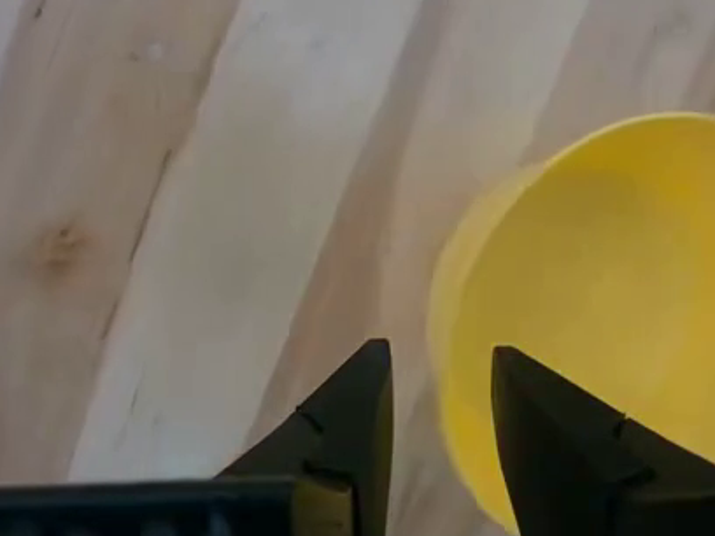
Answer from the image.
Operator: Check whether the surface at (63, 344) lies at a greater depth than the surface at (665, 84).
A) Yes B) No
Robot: B) No
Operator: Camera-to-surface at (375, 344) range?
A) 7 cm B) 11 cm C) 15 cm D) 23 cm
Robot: B) 11 cm
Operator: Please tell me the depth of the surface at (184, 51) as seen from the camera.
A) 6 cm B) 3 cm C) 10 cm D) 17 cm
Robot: D) 17 cm
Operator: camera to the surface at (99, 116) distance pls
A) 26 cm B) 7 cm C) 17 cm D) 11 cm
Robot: C) 17 cm
